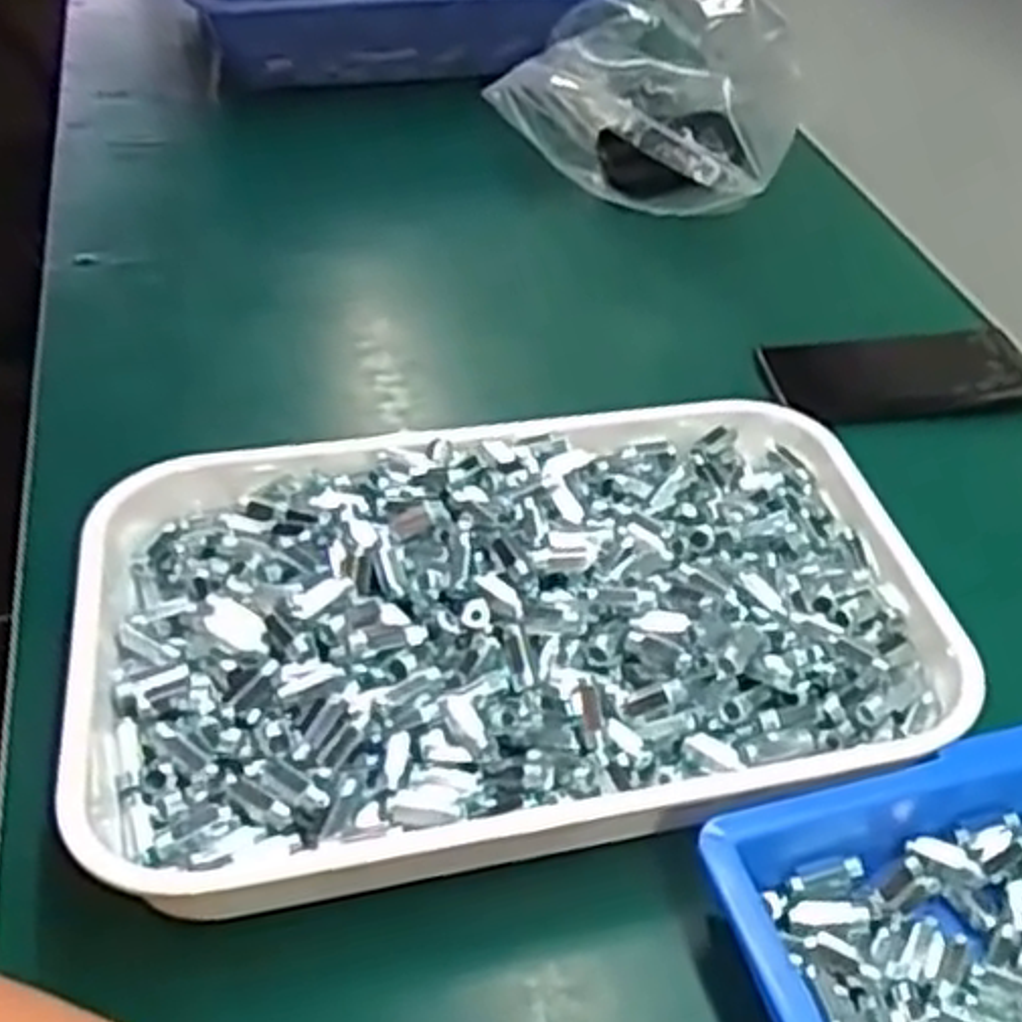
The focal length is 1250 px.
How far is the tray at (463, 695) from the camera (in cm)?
53.0
